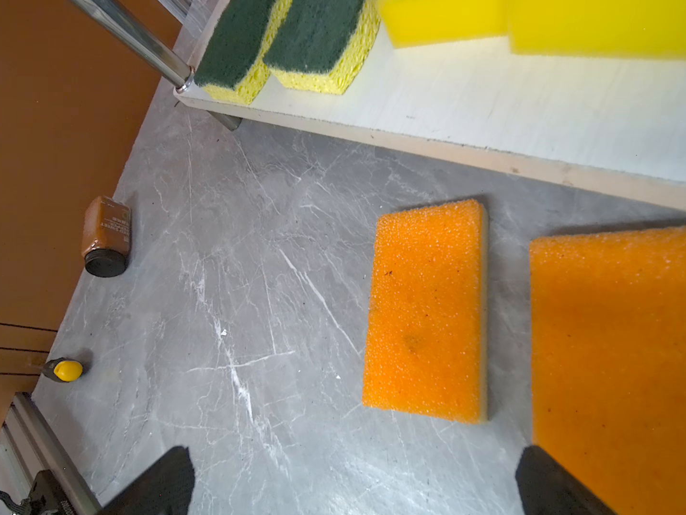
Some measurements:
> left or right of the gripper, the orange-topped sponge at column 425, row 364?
right
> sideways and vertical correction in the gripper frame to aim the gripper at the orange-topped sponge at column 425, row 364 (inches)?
1.5 right, 1.3 down
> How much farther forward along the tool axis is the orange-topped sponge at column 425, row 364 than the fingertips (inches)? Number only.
3.0
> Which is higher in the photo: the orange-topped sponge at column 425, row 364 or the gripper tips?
the orange-topped sponge at column 425, row 364
